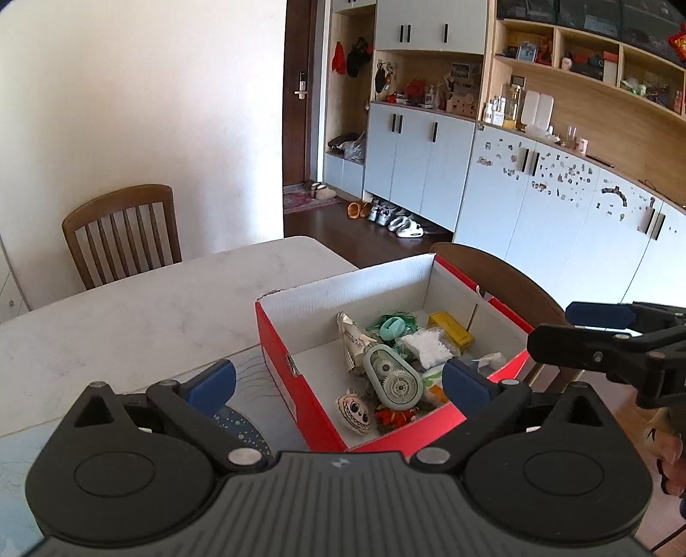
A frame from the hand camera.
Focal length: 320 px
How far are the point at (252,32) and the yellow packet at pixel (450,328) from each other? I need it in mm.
about 1259 mm

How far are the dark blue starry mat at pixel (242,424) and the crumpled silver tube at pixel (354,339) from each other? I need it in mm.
about 174 mm

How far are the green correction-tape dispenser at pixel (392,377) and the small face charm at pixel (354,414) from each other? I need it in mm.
about 58 mm

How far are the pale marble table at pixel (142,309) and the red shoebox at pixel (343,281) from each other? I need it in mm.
about 359 mm

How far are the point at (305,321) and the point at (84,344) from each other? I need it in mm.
about 378 mm

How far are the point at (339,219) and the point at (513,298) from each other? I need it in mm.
about 2187 mm

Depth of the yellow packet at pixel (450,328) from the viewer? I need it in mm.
about 445 mm

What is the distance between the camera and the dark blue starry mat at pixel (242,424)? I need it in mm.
about 337 mm

